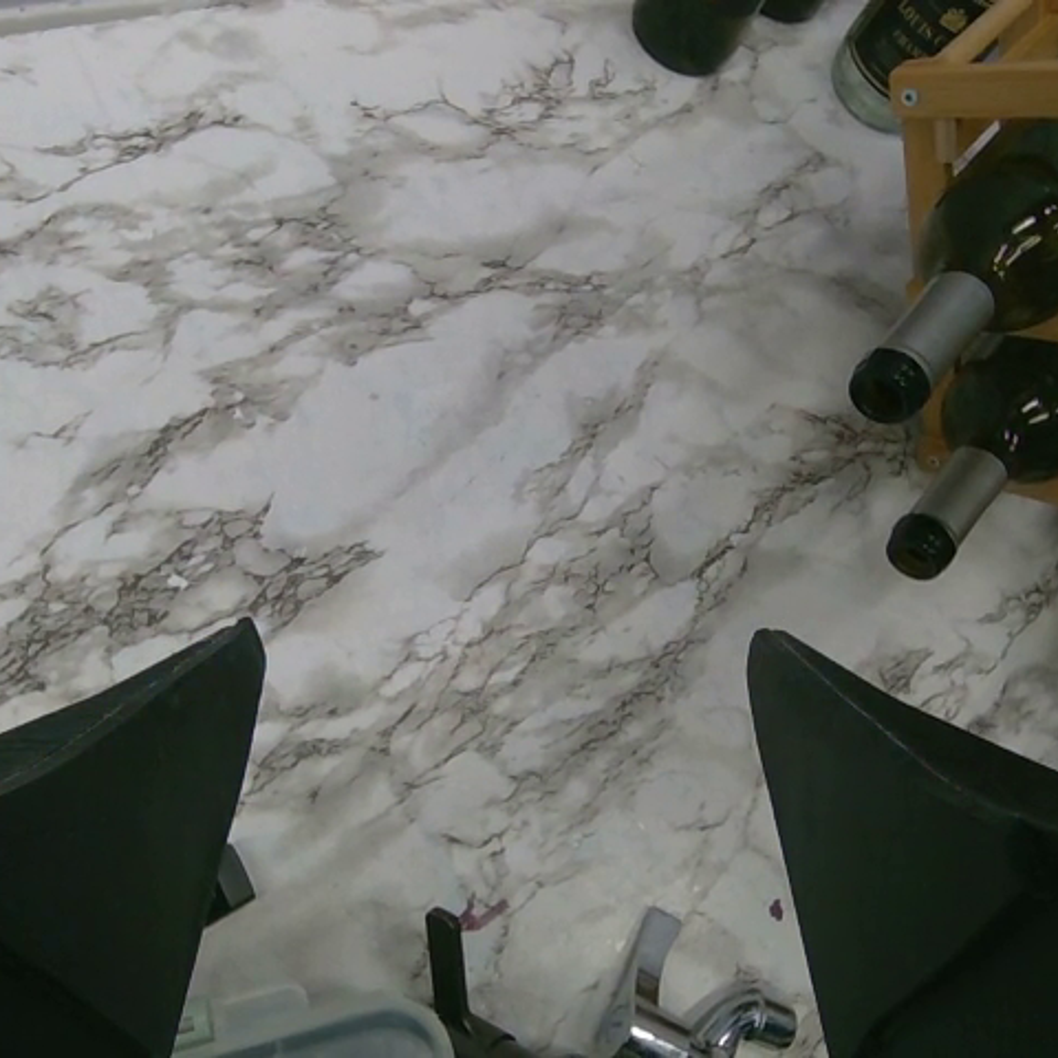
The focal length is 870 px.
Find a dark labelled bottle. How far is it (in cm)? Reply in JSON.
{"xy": [691, 34], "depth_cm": 53.4}
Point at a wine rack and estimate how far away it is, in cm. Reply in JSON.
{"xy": [955, 98], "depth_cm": 35.5}
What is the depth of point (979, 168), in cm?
35.7
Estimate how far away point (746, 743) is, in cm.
43.7
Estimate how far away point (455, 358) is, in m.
0.455
